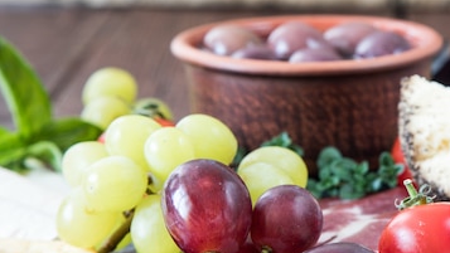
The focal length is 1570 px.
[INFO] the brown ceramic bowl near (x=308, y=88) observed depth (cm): 59.1
